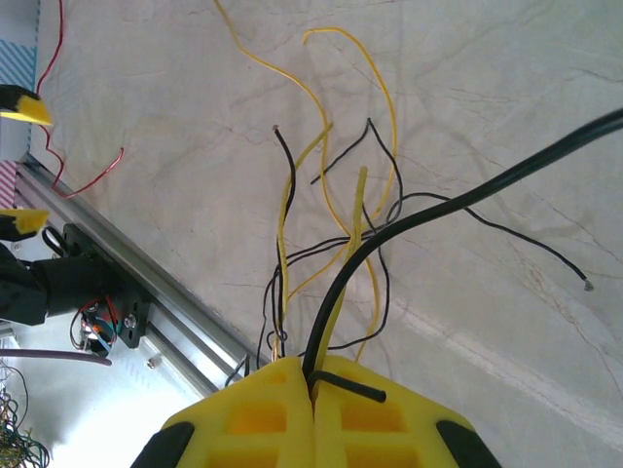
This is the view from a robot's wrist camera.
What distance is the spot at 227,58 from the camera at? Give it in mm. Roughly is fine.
300

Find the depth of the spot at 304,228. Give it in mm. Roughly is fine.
265

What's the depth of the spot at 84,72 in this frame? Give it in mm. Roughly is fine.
448

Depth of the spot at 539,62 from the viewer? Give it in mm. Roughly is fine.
175

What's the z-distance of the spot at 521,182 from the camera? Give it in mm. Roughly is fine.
183

